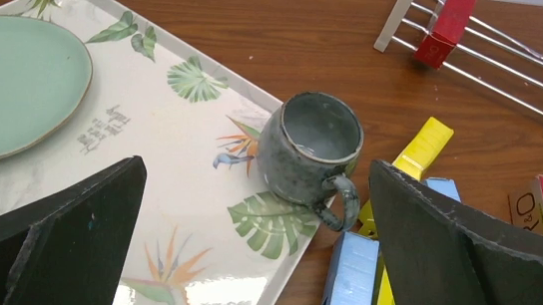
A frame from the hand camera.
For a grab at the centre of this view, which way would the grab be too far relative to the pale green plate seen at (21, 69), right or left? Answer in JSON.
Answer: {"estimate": "right"}
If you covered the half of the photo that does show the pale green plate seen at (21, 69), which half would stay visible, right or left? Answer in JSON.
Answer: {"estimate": "right"}
